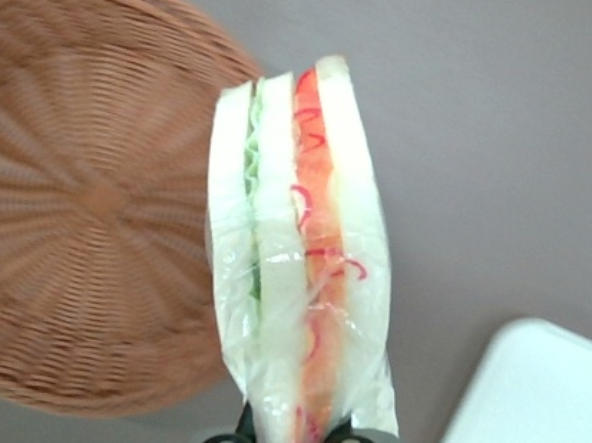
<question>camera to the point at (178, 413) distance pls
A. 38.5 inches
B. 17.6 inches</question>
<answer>B</answer>
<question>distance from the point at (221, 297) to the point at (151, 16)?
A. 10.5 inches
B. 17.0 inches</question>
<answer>A</answer>
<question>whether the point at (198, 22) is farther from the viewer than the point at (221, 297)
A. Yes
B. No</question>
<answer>A</answer>
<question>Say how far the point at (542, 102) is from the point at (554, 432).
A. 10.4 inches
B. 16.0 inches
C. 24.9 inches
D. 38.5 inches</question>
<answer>A</answer>
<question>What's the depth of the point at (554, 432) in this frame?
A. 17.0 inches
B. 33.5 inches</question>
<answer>A</answer>
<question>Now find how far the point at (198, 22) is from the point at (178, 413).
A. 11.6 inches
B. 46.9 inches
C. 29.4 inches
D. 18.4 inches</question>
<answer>A</answer>
